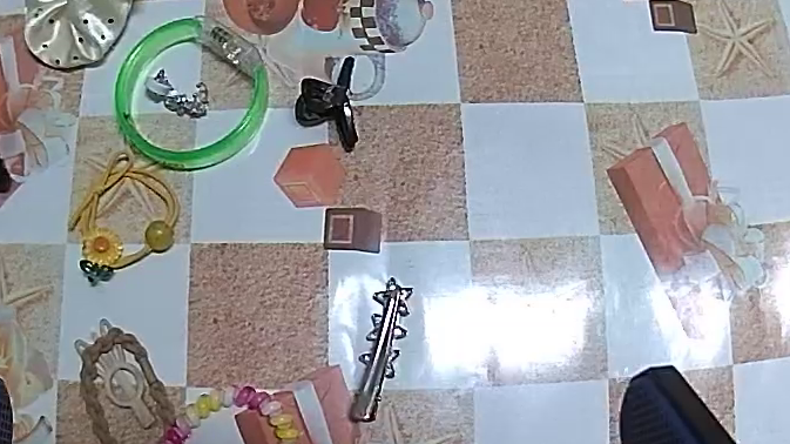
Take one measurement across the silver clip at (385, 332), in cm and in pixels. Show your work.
Real size ≈ 6.4 cm
Edges: (364, 423), (397, 282)
Size in pixels = √((397 - 364)² + (423 - 282)²) = 145 px
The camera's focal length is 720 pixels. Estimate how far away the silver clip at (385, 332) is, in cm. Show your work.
Distance from the camera = focal length · real size / size in pixels = 720 · 6.4 / 145 = 31.8 cm
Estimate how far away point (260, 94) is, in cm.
34.4
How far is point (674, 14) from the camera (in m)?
0.345
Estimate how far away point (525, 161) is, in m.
0.330
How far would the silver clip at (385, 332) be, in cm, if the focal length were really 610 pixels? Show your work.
Distance from the camera = focal length · real size / size in pixels = 610 · 6.4 / 145 = 26.9 cm
